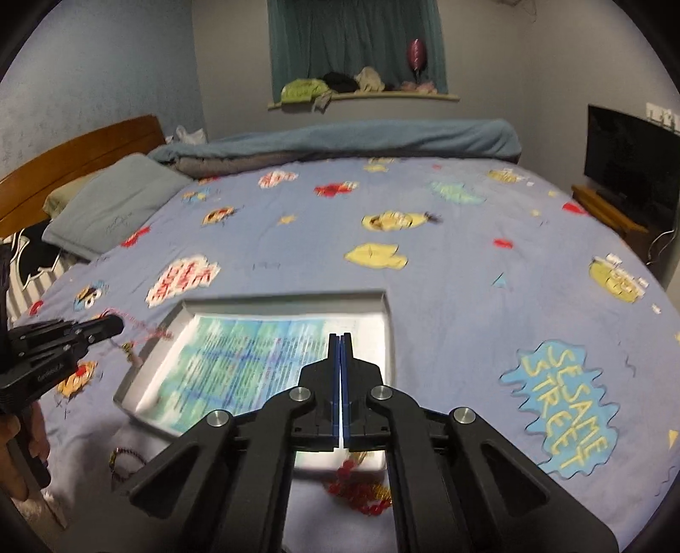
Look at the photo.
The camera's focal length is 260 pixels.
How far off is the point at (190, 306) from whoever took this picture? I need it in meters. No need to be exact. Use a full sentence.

The point at (190, 306) has a depth from the camera of 0.34 m.

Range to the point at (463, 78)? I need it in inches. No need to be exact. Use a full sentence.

From where the picture was taken, the point at (463, 78) is about 59 in away.

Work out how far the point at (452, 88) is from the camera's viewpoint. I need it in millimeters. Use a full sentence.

Relative to the camera, the point at (452, 88) sits at a depth of 1575 mm.

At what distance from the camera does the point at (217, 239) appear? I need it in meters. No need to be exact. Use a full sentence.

The camera sees the point at (217, 239) at a depth of 0.55 m.

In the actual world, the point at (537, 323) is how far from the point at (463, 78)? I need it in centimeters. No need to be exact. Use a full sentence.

A straight line from the point at (537, 323) to the point at (463, 78) would be 226 cm long.

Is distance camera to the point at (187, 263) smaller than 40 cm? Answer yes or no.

no

